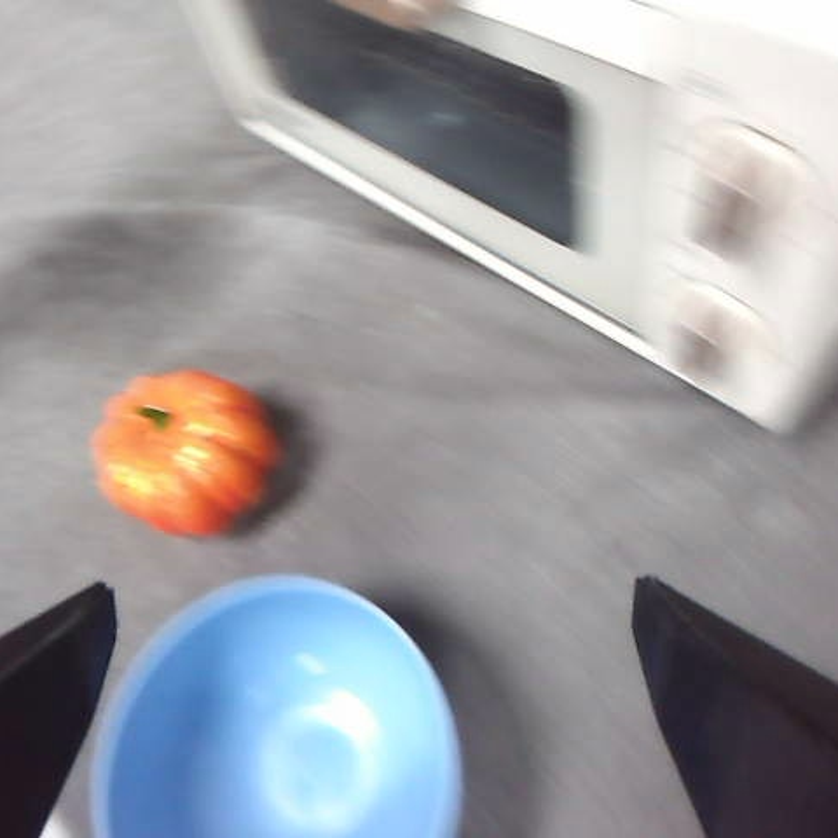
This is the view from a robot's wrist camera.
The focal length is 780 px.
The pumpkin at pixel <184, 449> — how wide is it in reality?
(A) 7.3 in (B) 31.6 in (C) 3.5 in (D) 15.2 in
(C) 3.5 in
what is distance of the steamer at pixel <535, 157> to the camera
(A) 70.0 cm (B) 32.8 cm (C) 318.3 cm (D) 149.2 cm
(B) 32.8 cm
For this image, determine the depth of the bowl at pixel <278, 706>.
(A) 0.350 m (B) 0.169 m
(A) 0.350 m
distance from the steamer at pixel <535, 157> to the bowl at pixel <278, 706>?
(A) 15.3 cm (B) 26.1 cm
(B) 26.1 cm
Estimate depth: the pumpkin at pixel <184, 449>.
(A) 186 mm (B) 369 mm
(B) 369 mm
